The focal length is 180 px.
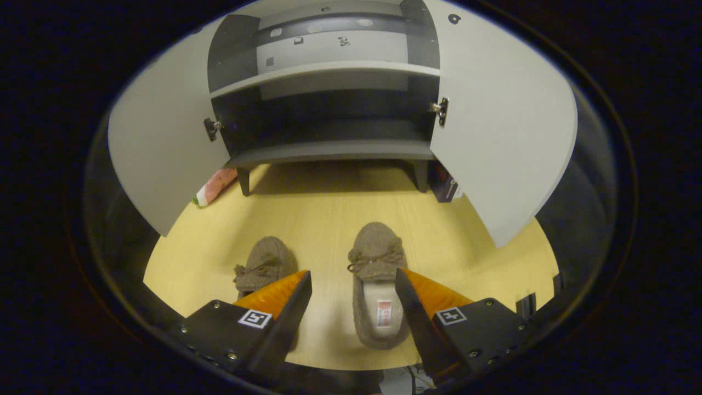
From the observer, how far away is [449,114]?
0.228 metres

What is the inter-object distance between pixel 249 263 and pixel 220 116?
13.66 inches

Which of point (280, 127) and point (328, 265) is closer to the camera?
point (328, 265)

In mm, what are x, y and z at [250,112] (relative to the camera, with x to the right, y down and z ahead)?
(-289, -284, 381)

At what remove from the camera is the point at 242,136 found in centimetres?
36.6

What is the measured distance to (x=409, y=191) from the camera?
411mm

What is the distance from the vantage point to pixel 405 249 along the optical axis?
11.64 inches

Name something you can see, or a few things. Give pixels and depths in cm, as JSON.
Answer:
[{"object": "shoe cabinet", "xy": [328, 77], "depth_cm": 42.0}, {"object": "dark box", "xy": [446, 187], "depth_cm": 34.9}]

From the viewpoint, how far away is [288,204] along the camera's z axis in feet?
1.284

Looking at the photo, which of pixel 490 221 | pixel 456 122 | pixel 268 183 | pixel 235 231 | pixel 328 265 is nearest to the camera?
pixel 490 221

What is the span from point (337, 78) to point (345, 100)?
92mm

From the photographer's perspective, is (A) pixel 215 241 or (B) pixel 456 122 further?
(A) pixel 215 241

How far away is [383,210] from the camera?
1.211ft

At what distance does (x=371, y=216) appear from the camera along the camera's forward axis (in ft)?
1.170

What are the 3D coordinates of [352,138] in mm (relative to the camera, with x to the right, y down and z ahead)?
(1, -161, 379)

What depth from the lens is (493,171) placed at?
164 mm

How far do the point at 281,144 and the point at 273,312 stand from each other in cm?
39.8

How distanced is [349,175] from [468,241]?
0.341 meters
